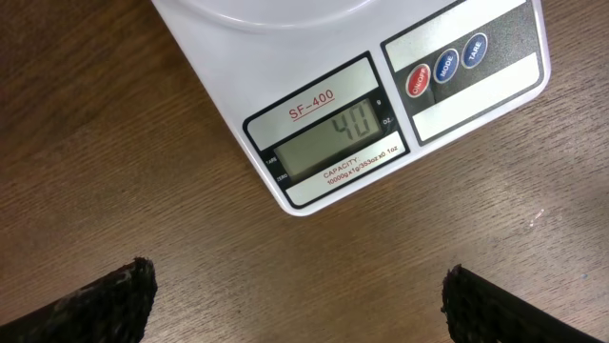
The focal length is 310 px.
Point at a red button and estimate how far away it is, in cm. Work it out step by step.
Location: (417, 81)
Opposite edges: (418, 66), (418, 96)
Size in pixels = 96 - 66 = 30 px
True size ~ 1.4 cm
Depth = focal length * true size / size in pixels = 310 * 1.4 / 30 = 14.5 cm
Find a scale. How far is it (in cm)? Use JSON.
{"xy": [349, 82], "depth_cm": 14.4}
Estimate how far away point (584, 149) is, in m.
0.180
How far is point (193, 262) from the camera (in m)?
0.192
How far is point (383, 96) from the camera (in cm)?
14.9
